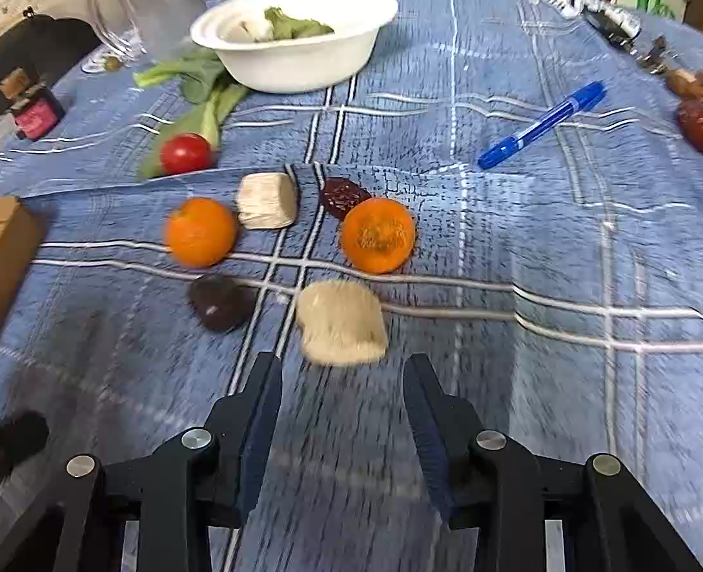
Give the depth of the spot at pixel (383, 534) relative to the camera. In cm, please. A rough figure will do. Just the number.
12

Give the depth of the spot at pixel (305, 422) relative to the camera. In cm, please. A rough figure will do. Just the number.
15

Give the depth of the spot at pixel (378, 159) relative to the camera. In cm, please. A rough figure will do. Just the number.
21

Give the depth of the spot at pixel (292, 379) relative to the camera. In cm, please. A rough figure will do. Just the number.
15

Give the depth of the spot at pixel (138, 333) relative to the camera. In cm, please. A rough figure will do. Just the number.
17

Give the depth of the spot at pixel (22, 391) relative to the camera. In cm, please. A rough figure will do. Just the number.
17

